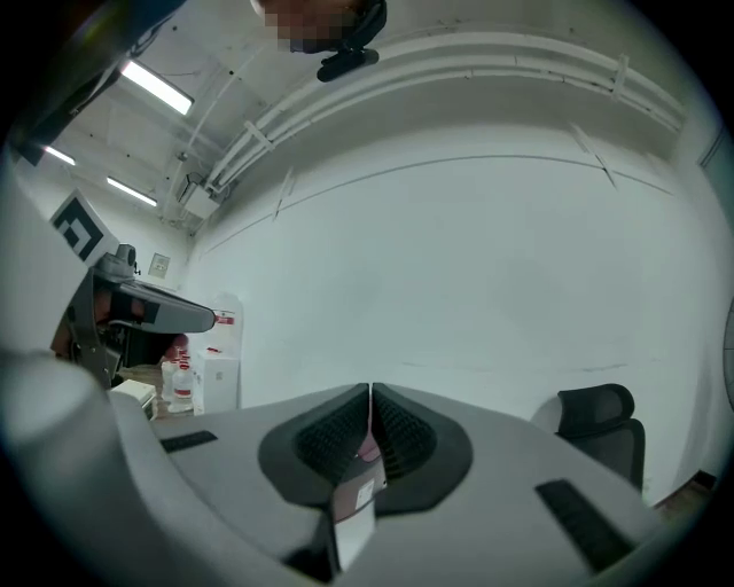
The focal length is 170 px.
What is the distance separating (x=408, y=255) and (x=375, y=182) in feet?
1.996

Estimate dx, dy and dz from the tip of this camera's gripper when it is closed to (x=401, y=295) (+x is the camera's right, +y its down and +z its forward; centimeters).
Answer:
(15.5, -5.2, 65.0)

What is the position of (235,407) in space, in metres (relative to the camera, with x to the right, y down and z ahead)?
(-1.070, 0.907, 1.035)

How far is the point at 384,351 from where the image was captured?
28.40 inches

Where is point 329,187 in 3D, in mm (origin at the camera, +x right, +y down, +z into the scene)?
(-302, -837, 1198)

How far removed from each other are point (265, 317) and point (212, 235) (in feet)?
9.396

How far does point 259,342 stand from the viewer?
1092mm

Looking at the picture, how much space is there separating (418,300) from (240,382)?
4.768ft

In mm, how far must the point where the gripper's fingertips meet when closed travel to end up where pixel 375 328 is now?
668

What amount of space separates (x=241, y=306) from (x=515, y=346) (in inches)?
70.62

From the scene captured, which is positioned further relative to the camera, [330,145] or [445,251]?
[330,145]

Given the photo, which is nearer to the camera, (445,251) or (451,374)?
(451,374)

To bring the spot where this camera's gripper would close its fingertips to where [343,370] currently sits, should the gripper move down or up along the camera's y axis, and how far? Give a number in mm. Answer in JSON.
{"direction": "down", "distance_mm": 307}

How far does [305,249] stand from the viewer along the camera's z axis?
3.651 feet

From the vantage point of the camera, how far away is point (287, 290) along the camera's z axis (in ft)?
3.565

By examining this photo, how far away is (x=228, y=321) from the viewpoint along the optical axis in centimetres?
115.2

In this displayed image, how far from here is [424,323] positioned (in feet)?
2.239

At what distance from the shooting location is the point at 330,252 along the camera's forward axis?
1.001 metres

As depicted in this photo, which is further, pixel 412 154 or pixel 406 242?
pixel 412 154

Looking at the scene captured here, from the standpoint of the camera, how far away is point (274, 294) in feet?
3.732

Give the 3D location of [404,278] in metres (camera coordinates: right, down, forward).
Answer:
(0.161, -0.077, 0.771)

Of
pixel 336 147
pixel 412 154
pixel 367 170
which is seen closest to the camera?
pixel 412 154

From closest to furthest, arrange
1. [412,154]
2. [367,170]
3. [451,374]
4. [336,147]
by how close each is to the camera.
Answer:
1. [451,374]
2. [412,154]
3. [367,170]
4. [336,147]

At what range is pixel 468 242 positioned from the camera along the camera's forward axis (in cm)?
68.4

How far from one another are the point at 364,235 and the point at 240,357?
1.320 metres

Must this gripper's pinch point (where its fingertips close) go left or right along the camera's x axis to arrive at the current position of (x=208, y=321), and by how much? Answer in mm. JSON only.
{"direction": "left", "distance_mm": 159}

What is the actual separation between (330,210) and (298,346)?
3.008ft
